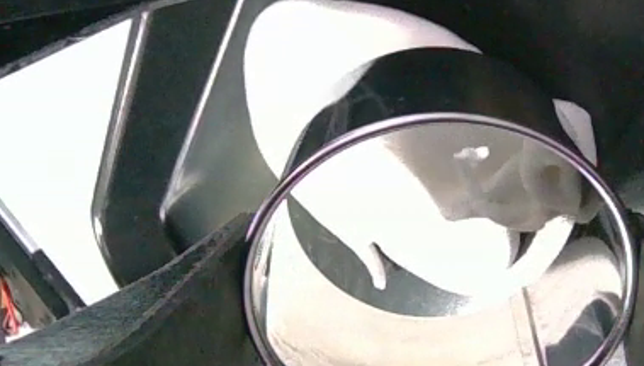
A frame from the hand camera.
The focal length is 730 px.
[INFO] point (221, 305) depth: 4.6 inches.
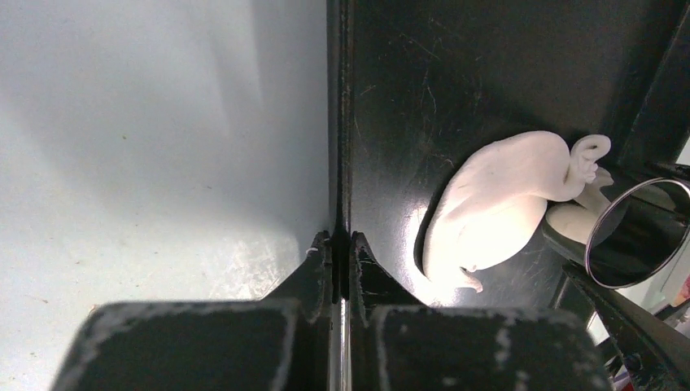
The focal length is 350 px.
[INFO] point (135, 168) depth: 4.2 inches.
